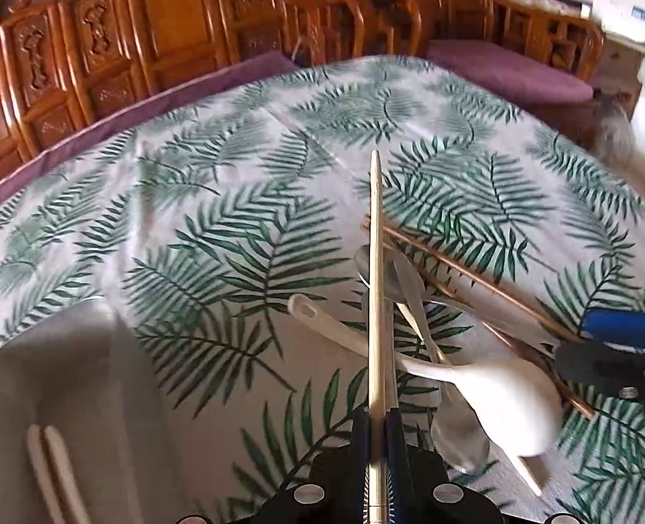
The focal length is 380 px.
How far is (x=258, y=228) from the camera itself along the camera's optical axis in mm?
299

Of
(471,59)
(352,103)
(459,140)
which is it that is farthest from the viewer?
(471,59)

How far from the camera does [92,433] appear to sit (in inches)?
7.40

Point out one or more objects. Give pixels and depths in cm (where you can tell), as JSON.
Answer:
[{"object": "grey plastic tray", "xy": [103, 375], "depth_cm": 21.4}, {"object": "pale wooden chopstick", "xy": [377, 302]}, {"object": "cream-coloured plastic utensil", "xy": [78, 497], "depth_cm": 15.6}]

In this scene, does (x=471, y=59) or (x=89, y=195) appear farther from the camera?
(x=471, y=59)

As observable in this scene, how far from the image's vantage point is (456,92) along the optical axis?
495 mm

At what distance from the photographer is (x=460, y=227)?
0.924ft

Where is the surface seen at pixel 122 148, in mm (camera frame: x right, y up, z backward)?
(-287, 171, -471)

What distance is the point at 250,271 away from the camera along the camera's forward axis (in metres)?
0.27

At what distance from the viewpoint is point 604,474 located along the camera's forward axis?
0.14 meters

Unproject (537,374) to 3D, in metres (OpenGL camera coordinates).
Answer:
(0.112, -0.056, -0.167)

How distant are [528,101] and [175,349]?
0.98 meters

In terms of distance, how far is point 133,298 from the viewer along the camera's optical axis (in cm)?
26.4

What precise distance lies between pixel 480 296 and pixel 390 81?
0.43m

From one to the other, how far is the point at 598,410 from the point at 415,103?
41.9 cm

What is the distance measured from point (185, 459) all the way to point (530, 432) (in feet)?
0.60

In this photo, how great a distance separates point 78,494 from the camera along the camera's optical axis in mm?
158
